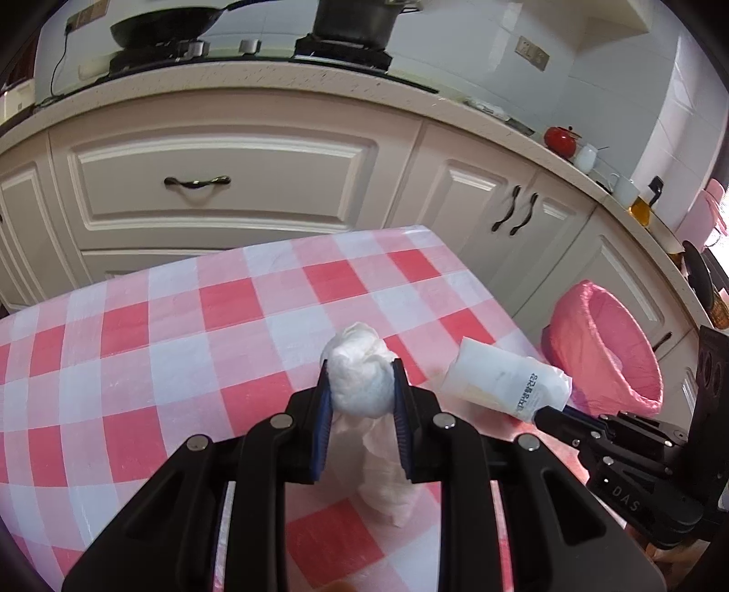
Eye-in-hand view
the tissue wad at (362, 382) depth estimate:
4.3 inches
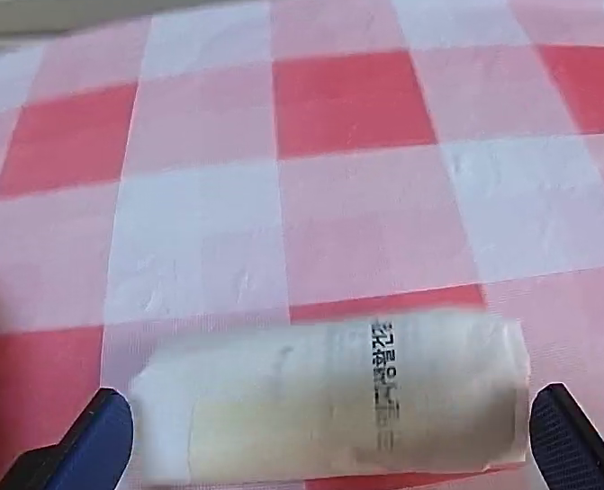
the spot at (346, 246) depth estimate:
6.7 inches
